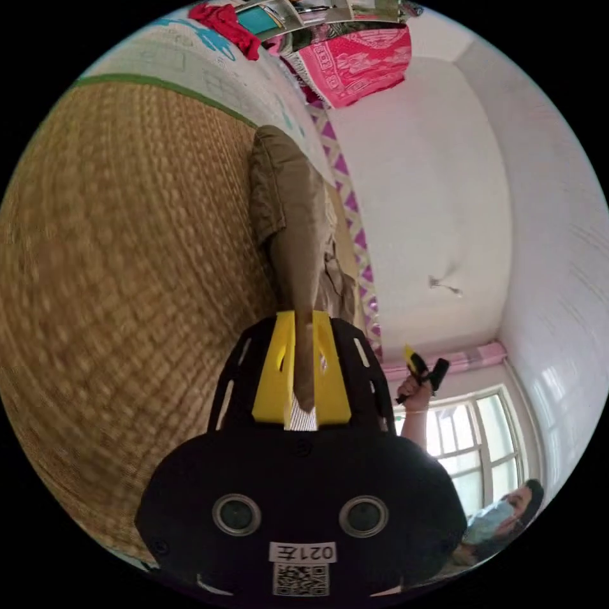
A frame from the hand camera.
The surface at (439, 206) has a depth from the camera of 193 cm.
In the real scene, the surface at (359, 227) and the surface at (377, 260) are separated by 60 cm, point to point.
Of the surface at (338, 176) and the surface at (438, 320), the one in front from the camera's view is the surface at (338, 176).
The real-world distance between the surface at (398, 159) and the surface at (414, 262) is approximately 157 cm.
As for the surface at (377, 260) and the surface at (398, 159), the farther away is the surface at (377, 260).
